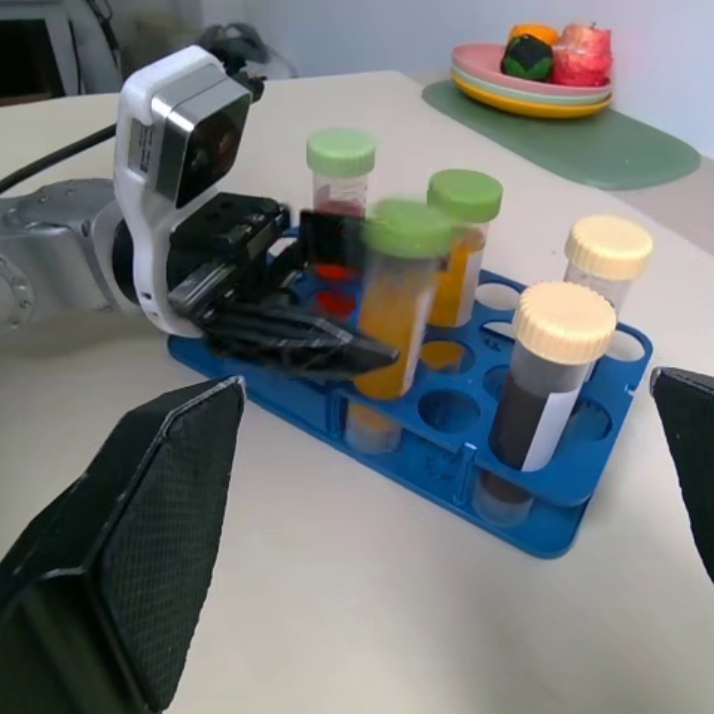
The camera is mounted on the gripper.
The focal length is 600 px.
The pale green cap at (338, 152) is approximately 0.033 m in width.
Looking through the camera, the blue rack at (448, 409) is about 0.273 m away.
